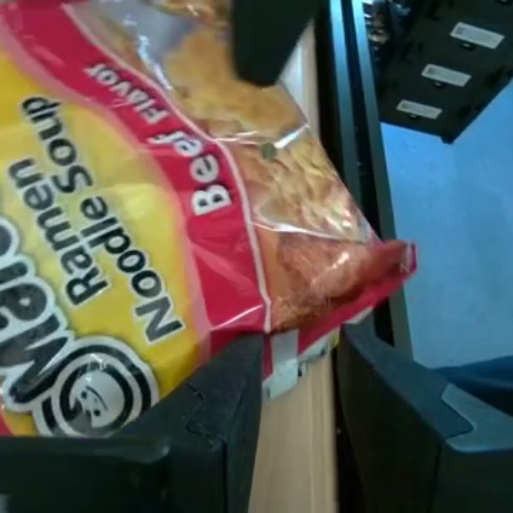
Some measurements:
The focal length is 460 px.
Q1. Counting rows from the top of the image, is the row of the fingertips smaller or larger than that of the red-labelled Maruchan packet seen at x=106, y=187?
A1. larger

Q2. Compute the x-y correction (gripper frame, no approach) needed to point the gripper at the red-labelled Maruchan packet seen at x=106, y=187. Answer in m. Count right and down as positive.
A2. (-0.046, -0.034)

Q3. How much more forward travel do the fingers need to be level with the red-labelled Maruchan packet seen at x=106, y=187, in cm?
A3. 1.2

